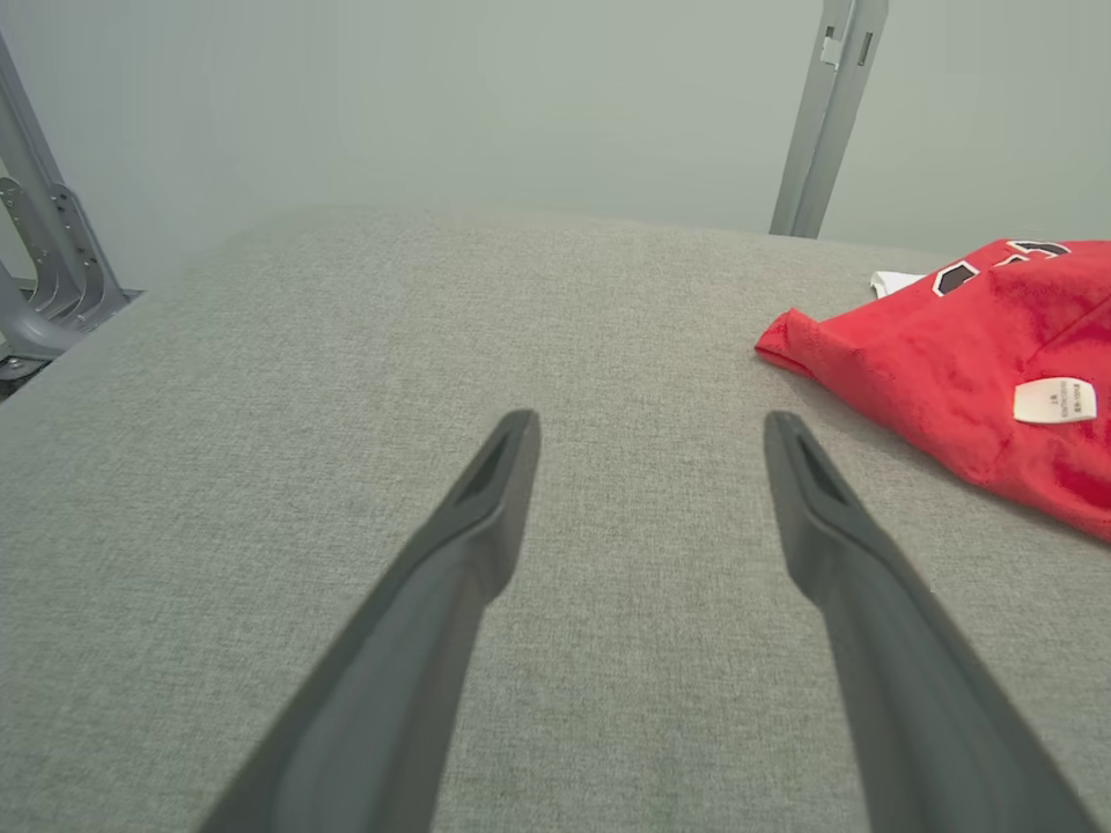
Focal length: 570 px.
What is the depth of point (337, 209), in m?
0.46
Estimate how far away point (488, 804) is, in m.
0.16
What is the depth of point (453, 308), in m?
0.33
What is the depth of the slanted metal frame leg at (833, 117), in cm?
74.0
